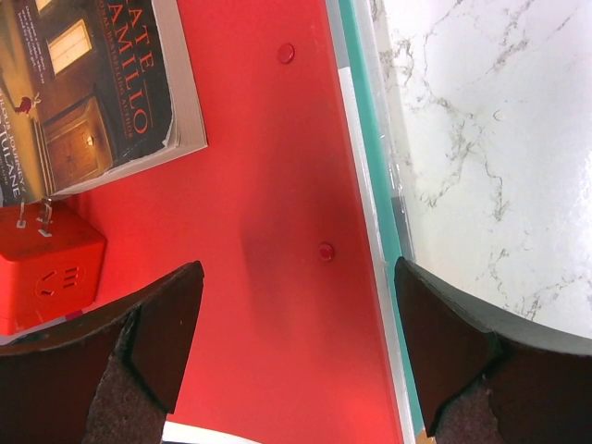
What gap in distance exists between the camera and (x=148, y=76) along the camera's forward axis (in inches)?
6.97

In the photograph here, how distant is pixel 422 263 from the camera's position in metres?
0.19

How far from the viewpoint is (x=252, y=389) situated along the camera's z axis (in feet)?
0.67

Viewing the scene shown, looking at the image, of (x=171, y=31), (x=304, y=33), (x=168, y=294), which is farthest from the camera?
(x=171, y=31)

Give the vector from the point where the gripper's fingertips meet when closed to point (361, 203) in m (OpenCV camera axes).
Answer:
(0.026, -0.027, 0.001)

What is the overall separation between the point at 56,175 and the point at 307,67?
0.18 m

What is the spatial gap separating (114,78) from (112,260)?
0.12m

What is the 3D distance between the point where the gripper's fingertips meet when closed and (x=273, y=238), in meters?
0.03

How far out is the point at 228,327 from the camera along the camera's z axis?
204 millimetres

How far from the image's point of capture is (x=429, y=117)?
0.589ft

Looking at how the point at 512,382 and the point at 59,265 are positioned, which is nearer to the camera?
the point at 512,382

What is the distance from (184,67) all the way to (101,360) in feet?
0.49

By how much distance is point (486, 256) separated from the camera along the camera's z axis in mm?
181

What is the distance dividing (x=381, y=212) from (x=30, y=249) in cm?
20.7

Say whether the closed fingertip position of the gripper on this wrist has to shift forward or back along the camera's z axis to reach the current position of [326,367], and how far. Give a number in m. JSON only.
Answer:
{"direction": "forward", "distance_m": 0.026}

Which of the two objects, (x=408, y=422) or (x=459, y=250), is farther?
(x=459, y=250)

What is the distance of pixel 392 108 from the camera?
0.18 metres

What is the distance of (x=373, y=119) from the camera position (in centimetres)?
15.5

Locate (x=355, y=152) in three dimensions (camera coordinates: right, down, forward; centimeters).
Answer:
(2.2, -2.9, 14.8)

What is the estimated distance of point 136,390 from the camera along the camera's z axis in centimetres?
8.9

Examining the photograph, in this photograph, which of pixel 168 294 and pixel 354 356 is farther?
pixel 354 356

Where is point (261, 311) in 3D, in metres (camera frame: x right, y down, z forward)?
(-0.021, 0.046, 0.189)

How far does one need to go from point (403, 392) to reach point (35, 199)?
0.27 meters

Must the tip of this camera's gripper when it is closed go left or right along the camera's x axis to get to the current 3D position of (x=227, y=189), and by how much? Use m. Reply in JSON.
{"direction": "left", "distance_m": 0.036}

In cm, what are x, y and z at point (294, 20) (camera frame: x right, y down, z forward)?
(-0.3, -8.4, 15.0)

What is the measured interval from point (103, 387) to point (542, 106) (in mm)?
195

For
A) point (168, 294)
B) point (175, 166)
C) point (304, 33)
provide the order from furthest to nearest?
point (175, 166) → point (304, 33) → point (168, 294)
